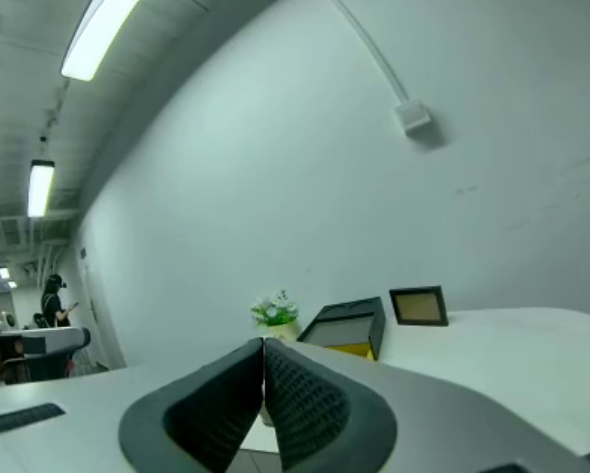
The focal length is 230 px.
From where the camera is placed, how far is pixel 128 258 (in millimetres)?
1590

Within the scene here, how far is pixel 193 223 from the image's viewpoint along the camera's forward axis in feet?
3.759

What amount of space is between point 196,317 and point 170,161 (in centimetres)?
94.6

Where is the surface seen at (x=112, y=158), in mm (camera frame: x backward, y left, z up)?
(-1617, 1645, 709)

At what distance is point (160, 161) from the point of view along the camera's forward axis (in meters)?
1.249

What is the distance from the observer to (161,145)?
1226 mm

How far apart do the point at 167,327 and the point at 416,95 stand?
1875 mm

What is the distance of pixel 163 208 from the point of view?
126.8cm

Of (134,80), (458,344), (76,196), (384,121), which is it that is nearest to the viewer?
(458,344)

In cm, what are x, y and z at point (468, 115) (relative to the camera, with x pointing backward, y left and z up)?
(-56.8, -54.3, 36.4)

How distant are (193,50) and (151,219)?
3.664 ft

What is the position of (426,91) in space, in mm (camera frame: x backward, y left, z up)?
(-612, -432, 459)

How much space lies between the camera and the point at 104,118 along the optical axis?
1.426m

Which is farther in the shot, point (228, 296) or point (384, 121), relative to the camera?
point (228, 296)

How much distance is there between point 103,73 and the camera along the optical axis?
3.403 feet

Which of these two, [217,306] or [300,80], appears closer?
[300,80]

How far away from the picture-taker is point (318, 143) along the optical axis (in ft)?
2.616

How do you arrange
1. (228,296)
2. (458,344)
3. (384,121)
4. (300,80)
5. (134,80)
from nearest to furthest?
(458,344) → (384,121) → (300,80) → (228,296) → (134,80)

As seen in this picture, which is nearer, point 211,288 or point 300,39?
point 300,39

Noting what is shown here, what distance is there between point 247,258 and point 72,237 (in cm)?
352.5

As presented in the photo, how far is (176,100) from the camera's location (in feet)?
3.711

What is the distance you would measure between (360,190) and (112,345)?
327.4 cm

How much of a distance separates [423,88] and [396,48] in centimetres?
17.7
